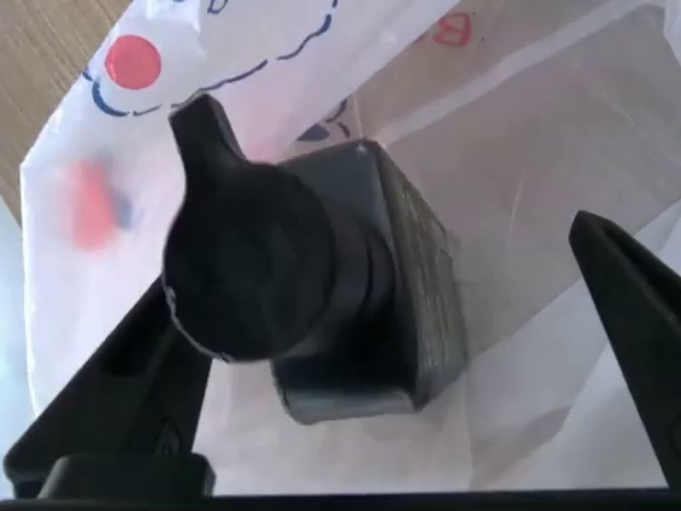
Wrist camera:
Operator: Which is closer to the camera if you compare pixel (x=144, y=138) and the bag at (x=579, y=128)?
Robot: pixel (x=144, y=138)
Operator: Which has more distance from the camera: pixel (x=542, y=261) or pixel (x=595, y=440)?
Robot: pixel (x=542, y=261)
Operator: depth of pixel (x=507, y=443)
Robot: ~15.5 cm
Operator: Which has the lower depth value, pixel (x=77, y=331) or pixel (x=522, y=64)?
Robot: pixel (x=77, y=331)
